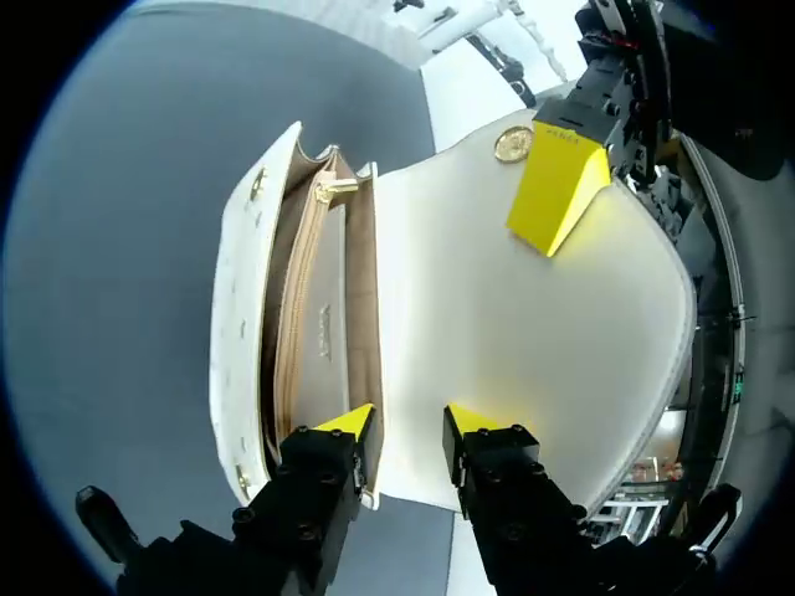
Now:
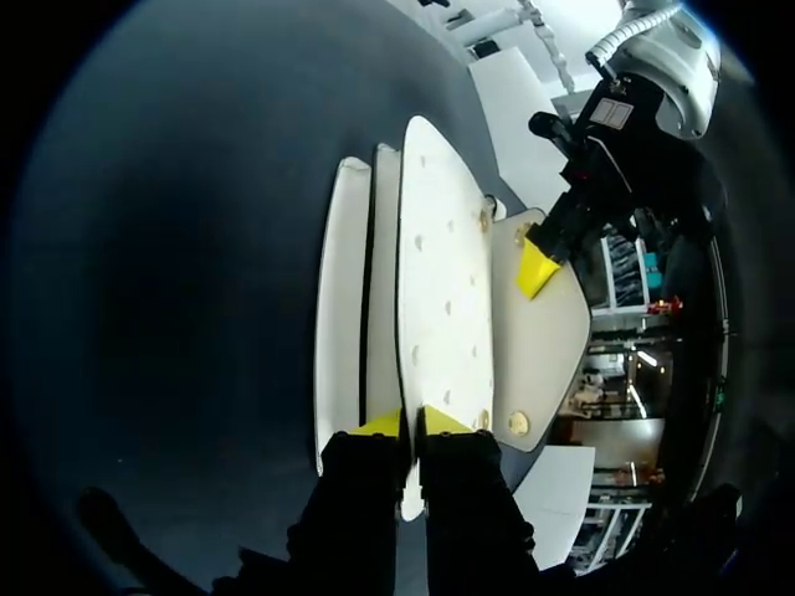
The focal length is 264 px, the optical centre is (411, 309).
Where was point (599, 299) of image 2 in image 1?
hidden
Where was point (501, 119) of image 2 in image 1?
[442, 117]
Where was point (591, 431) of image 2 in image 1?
hidden
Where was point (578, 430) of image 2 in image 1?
hidden
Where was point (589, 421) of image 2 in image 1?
hidden
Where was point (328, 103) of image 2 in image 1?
[223, 162]
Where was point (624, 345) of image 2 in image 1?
hidden
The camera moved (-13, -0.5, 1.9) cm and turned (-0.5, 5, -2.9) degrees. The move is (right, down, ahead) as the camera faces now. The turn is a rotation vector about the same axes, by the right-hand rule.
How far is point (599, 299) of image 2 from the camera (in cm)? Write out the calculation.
In image 1: hidden, so can't triangulate
Estimated depth: about 201.8 cm
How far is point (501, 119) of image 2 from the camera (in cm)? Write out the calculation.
In image 1: (442, 117)
Lens distortion: too large to triangulate
Estimated depth: about 39.1 cm
